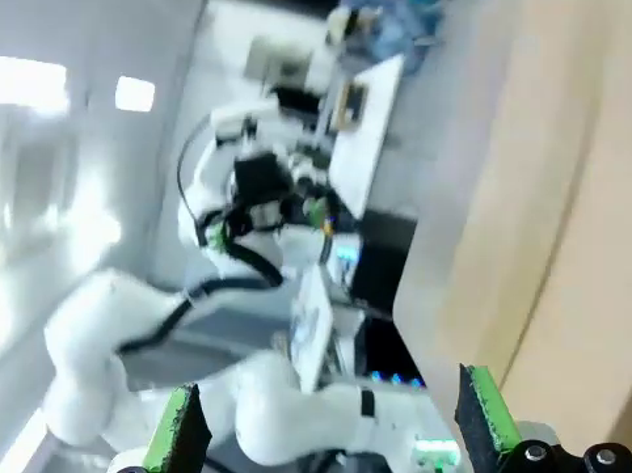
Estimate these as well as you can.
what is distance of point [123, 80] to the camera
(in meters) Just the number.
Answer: 3.69
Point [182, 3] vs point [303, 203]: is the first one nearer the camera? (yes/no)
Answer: no
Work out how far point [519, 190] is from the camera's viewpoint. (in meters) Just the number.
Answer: 0.33
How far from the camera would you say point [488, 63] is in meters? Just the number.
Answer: 0.68
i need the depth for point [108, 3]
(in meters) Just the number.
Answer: 3.01
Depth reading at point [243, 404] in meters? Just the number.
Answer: 0.67
